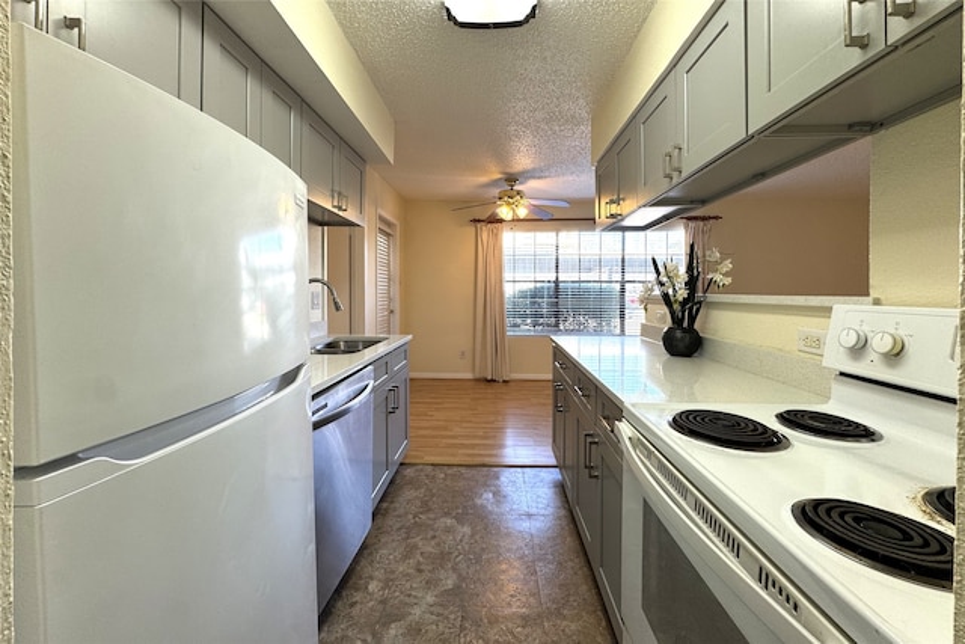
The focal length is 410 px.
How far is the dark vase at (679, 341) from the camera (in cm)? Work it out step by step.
Edge pixels: (661, 341), (702, 341)
True span ≈ 19.5 cm
Span in the image = 702 - 661 = 41 px
Depth = focal length · true span / span in the image = 410 · 19.5 / 41 = 195.0 cm
